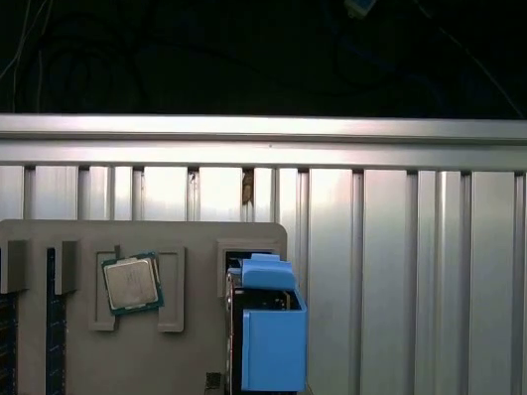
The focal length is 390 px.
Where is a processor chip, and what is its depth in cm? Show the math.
Pixel: (131, 278)
Edges: (128, 258), (137, 310)
Size in the image = sqrt((137 - 128)**2 + (310 - 258)**2) = 53 px
True size ~ 3.6 cm
Depth = focal length * true size / size in the image = 390 * 3.6 / 53 = 26.5 cm
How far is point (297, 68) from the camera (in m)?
1.08
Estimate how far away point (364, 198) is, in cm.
28.6
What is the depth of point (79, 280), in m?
0.28
